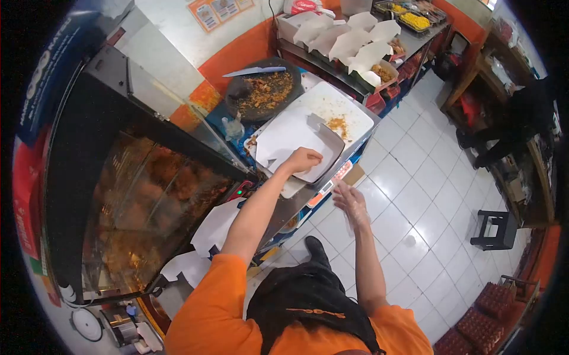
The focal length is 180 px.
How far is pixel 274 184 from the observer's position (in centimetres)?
47.6

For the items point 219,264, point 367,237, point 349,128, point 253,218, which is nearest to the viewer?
point 219,264

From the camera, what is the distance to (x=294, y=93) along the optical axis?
689mm

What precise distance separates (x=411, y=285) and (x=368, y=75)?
1720 mm

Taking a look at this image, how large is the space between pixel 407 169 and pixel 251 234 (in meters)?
1.483

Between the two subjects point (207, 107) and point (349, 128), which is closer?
point (349, 128)

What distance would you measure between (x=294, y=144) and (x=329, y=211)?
0.922m

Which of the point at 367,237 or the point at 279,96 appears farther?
the point at 279,96

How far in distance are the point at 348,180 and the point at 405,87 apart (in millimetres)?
1175

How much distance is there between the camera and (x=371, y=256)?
1.460 ft

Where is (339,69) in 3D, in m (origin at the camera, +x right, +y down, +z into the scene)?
(0.228, -0.507, 0.712)

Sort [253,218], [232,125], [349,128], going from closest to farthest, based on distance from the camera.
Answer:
[253,218] < [349,128] < [232,125]

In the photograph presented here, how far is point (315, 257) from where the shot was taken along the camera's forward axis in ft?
4.410

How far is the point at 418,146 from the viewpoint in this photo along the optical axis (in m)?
1.355

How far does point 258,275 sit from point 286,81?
1444 mm

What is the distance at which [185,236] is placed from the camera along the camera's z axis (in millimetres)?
562

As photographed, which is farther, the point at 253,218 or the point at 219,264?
the point at 253,218

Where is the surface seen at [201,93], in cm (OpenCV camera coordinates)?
(-42.4, -40.6, 72.1)

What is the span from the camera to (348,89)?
0.728 m

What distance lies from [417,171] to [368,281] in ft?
4.436

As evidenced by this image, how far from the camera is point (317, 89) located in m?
0.711

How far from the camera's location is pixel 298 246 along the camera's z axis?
1.426 m

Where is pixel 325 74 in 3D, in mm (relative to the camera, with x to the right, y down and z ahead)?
(168, -495, 749)
